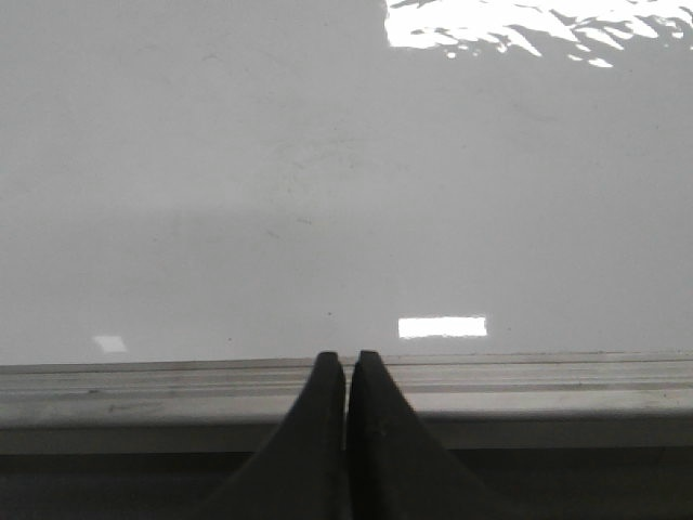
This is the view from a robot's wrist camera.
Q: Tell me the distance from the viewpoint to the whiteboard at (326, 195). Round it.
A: 19 cm
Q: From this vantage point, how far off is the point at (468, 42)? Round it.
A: 19 cm
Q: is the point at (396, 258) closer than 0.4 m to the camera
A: yes
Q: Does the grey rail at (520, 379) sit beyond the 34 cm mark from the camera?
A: no
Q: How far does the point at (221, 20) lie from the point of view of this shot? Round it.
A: 19 cm
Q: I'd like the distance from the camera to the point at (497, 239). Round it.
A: 18 cm
